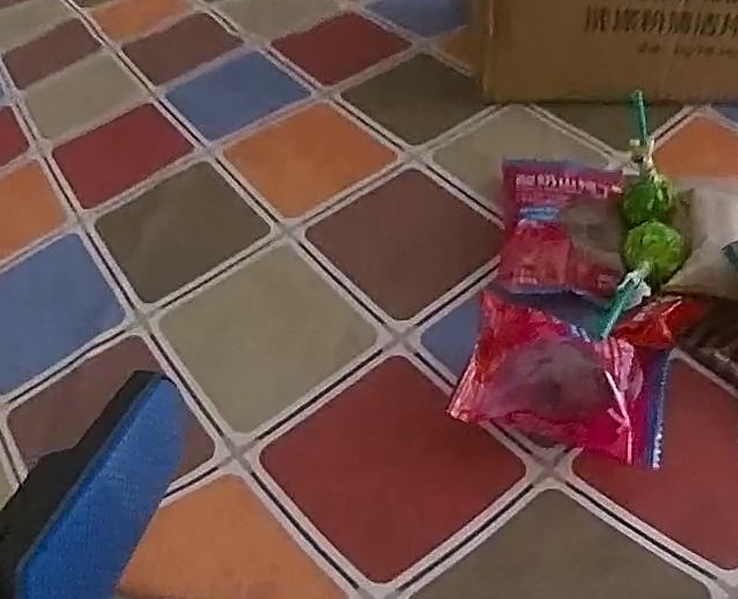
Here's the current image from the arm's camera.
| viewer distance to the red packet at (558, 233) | 27.6 cm |
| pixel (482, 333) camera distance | 23.2 cm |
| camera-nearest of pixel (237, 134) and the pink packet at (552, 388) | the pink packet at (552, 388) |
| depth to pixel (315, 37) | 42.5 cm |
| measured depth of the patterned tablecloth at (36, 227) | 32.4 cm |
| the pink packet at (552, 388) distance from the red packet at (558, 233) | 8.1 cm |
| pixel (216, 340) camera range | 27.4 cm |
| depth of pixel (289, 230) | 31.2 cm |
